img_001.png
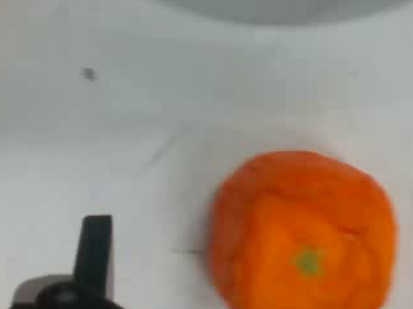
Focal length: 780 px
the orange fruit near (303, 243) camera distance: 10 inches.
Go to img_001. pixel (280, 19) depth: 11 inches.
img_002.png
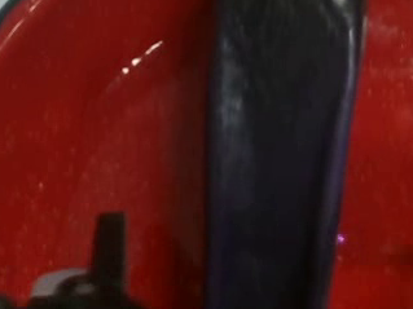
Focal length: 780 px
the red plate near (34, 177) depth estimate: 9 inches.
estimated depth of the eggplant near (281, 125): 8 inches.
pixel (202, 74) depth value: 9 inches.
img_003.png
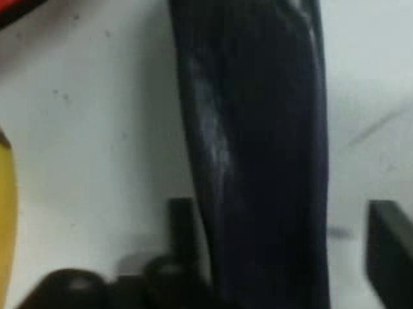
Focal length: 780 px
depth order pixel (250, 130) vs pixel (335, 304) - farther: Pixel (335, 304).
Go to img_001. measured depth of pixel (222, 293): 10 inches.
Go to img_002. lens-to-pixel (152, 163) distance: 9 inches.
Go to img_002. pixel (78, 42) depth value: 9 inches.
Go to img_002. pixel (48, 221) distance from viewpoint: 9 inches.
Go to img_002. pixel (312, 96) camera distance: 8 inches.
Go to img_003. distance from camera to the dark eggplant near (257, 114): 8 inches.
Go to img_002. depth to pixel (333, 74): 8 inches.
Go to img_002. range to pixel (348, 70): 8 inches.
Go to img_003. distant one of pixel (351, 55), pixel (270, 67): Pixel (351, 55).
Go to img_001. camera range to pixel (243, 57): 11 inches.
